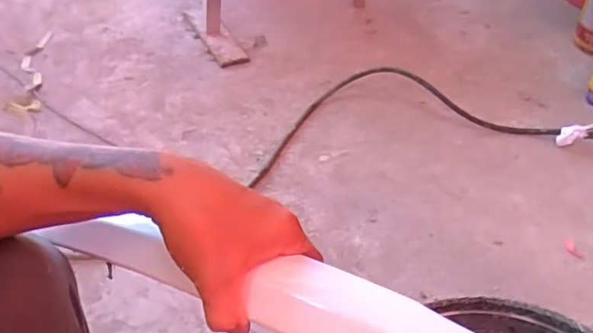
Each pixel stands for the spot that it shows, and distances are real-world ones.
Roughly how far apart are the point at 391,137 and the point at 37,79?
0.822m

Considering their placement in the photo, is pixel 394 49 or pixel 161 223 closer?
pixel 161 223

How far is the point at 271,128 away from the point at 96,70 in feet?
1.470

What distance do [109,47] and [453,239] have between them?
39.41 inches

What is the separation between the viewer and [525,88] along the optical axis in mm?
1251

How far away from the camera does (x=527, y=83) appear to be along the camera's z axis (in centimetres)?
126.6

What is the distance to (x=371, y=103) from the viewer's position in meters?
1.226

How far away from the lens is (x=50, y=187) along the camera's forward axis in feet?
1.057

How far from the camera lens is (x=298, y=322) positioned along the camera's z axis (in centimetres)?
32.7

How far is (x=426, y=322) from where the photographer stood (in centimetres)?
31.2

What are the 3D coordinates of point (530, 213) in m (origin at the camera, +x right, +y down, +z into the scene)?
(0.446, 0.089, 0.938)

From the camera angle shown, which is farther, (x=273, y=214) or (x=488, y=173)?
(x=488, y=173)

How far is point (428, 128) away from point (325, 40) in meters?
0.400

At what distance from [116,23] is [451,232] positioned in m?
1.012

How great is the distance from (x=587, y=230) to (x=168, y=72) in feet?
3.234

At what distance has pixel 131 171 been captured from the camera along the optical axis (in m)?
0.320

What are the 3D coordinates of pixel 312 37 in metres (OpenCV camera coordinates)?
(0.047, -0.334, 1.369)

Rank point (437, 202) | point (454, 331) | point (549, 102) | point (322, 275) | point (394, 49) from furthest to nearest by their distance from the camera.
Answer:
point (394, 49) > point (549, 102) > point (437, 202) > point (322, 275) > point (454, 331)

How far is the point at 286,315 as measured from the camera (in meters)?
0.331

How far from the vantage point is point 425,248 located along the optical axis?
3.029 ft

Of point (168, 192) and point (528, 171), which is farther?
point (528, 171)

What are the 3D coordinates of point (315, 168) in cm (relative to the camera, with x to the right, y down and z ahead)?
(4.3, 0.5, 107.1)

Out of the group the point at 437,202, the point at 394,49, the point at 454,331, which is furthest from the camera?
the point at 394,49
